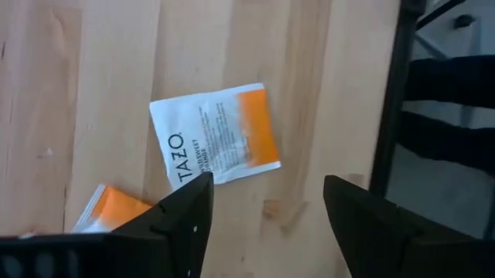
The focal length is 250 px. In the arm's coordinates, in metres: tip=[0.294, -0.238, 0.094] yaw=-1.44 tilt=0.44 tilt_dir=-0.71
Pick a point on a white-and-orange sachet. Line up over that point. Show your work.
White-and-orange sachet: at (215, 133)
Spot straight below the gripper: (226, 159)
Offset right in the picture: about -0.009 m
Offset up in the picture: about 0.019 m
Picture right, in the arm's axes = (cos(yaw), sin(yaw)) = (cos(-1.44), sin(-1.44)) = (0.130, -0.991)
Picture up, in the arm's axes = (-sin(yaw), cos(yaw)) = (0.991, 0.130)
Move = offset right * picture right + offset up * picture up = -0.009 * (0.130, -0.991) + 0.019 * (0.991, 0.130) = (0.018, 0.011) m
Target = tip + move = (0.294, -0.238) + (0.018, 0.011) = (0.312, -0.227) m
Length of the move = sqrt(0.018^2 + 0.011^2) = 0.021 m
Already lined up (within 0.02 m)? 0.021 >= 0.02, so no
